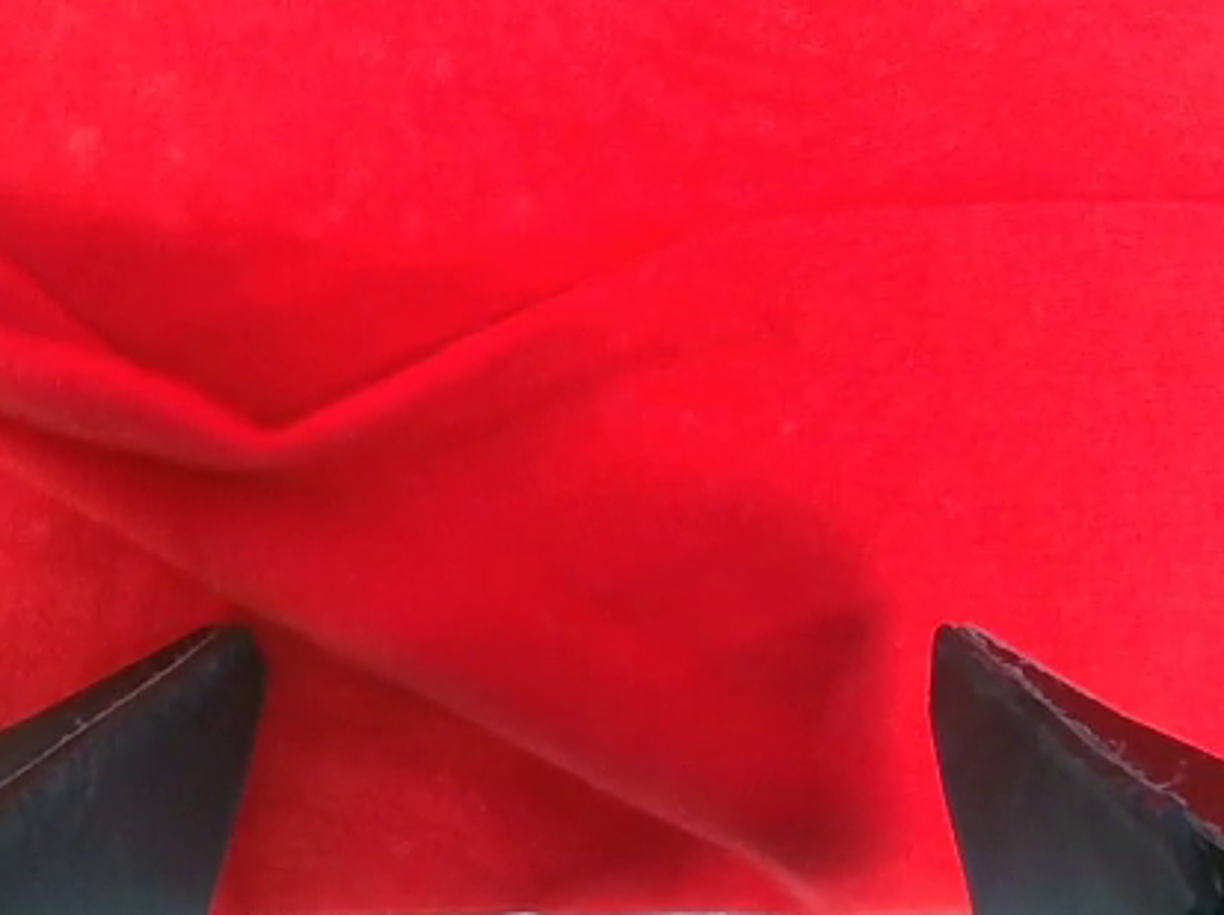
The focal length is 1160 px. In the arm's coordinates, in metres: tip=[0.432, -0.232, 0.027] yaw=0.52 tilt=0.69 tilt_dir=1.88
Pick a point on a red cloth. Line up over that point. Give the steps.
Red cloth: at (585, 235)
Where the gripper would land: (584, 635)
Offset right in the picture ~ 0.000 m
Offset up in the picture ~ 0.053 m
Picture right, in the arm's axes = (cos(yaw), sin(yaw)) = (cos(0.52), sin(0.52)) = (0.868, 0.497)
Picture up, in the arm's axes = (-sin(yaw), cos(yaw)) = (-0.497, 0.868)
Move = offset right * picture right + offset up * picture up = 0.000 * (0.868, 0.497) + 0.053 * (-0.497, 0.868) = (-0.026, 0.046) m
Goal = tip + move = (0.432, -0.232) + (-0.026, 0.046) = (0.406, -0.186) m
Distance to move = sqrt((-0.026)**2 + 0.046**2) = 0.053 m
Lined up already (within 0.02 m)? 0.053 >= 0.02, so no
